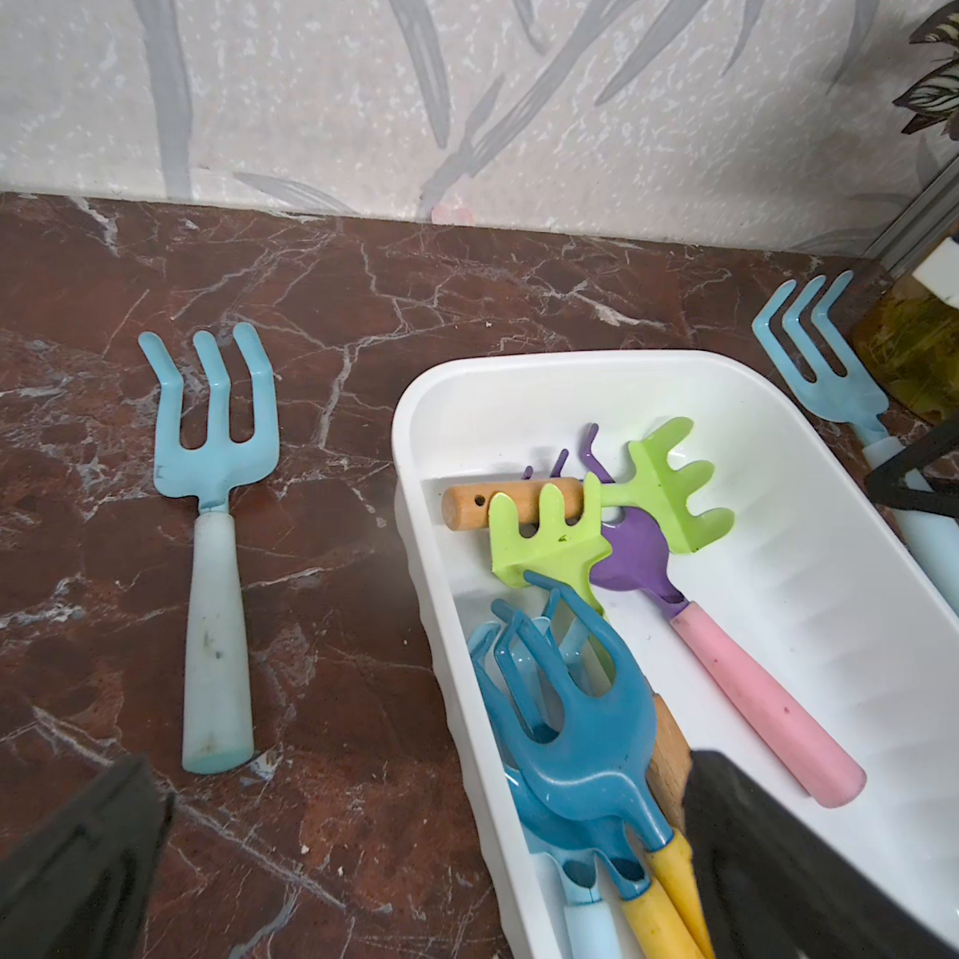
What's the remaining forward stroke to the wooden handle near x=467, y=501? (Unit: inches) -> 6.9in
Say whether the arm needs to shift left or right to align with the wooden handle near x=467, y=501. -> Right
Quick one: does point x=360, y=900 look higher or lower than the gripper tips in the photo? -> Lower
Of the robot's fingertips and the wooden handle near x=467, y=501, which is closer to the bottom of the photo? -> The robot's fingertips
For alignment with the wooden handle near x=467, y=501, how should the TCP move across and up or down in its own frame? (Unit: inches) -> 1.0in to the right; 1.8in down
